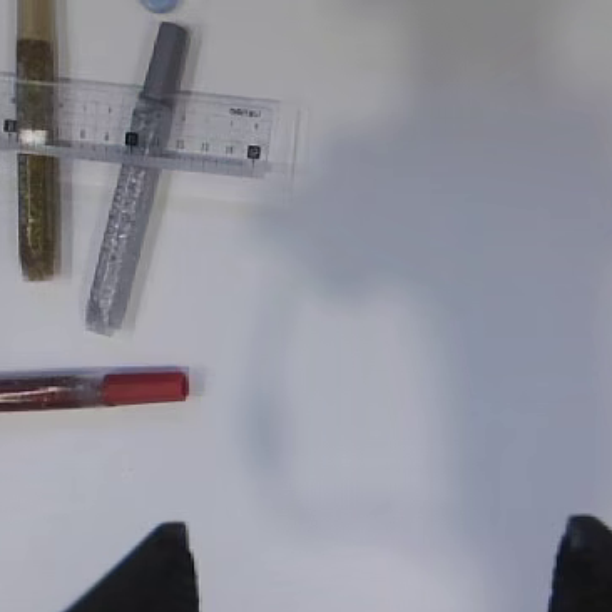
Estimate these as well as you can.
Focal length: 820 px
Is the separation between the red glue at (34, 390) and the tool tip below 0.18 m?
Nope.
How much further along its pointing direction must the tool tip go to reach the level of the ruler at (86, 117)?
Still 26.0 cm.
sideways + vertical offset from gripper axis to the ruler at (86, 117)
To line the gripper up with the ruler at (86, 117) in its own frame, it should move 11.4 cm to the left and 2.6 cm up.
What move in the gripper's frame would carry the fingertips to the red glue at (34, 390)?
Measured from the fingertips in the tool frame, the red glue at (34, 390) lies 13.7 cm to the left, 7.7 cm down and 21.4 cm forward.
